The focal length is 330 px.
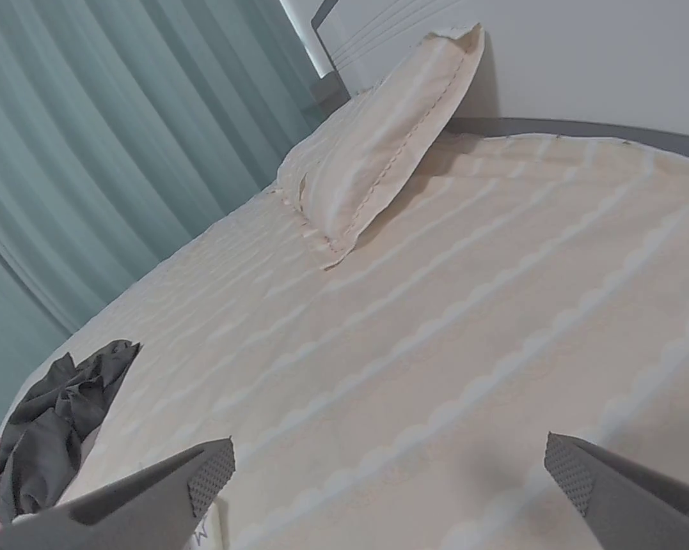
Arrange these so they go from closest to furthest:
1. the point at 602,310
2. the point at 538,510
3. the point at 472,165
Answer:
the point at 538,510, the point at 602,310, the point at 472,165

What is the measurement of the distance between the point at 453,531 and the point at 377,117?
1.707ft

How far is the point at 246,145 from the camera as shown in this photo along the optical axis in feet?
4.872

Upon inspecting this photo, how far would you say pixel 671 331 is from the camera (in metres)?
0.152

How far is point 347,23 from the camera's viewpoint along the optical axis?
80.1 centimetres

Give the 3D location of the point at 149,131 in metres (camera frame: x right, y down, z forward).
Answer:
(-0.871, -0.629, 1.298)

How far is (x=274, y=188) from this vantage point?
3.565 feet

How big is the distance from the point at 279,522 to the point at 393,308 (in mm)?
209

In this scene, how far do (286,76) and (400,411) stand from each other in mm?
1617

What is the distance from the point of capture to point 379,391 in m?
0.251

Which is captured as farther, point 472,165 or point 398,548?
point 472,165

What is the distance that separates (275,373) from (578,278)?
0.970ft

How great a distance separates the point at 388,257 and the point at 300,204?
0.293m

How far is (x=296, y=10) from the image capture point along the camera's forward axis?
115.9cm

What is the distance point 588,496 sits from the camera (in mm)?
59

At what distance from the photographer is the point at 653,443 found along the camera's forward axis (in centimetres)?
11.9

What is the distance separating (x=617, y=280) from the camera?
0.672ft

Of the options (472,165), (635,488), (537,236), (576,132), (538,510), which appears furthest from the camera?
(472,165)

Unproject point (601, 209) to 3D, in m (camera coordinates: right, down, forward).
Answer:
(0.251, -0.067, 0.266)

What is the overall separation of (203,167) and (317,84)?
2.116ft

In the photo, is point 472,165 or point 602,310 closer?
point 602,310

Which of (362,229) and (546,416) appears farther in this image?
(362,229)

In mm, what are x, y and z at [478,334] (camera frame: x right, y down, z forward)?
(105, 47, 243)
